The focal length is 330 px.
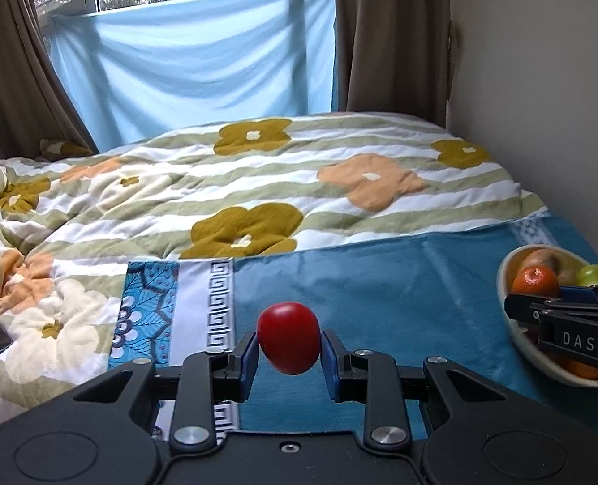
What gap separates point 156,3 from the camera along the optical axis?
3.554ft

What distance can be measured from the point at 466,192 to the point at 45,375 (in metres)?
1.068

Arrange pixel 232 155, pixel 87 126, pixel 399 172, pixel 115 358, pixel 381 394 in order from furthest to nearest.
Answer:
pixel 87 126 > pixel 232 155 > pixel 399 172 > pixel 115 358 > pixel 381 394

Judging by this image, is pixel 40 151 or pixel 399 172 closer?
pixel 399 172

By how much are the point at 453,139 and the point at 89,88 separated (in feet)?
5.215

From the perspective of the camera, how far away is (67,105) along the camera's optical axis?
46.52 inches

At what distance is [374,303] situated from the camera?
1.091 feet

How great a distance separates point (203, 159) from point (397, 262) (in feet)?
2.786

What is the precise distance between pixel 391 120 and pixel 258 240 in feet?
2.705

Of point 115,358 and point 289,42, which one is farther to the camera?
point 289,42

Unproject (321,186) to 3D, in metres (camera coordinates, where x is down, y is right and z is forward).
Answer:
(-0.147, 0.060, 0.864)

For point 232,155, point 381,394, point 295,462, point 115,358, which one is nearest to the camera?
point 295,462

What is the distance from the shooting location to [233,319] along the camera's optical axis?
32.1 centimetres

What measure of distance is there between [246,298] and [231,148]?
842 mm

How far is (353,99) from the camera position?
4.619 ft

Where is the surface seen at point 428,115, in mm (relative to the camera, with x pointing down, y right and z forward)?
(-628, 630, 1464)

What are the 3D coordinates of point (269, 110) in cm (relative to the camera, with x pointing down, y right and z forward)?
(-63.6, -13.6, 151.9)

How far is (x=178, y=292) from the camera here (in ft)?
1.143

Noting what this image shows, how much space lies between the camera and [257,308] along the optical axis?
0.332m

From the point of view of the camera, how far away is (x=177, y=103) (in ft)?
4.565

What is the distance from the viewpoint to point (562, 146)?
80.1cm

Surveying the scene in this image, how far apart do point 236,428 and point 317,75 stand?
1.566 meters
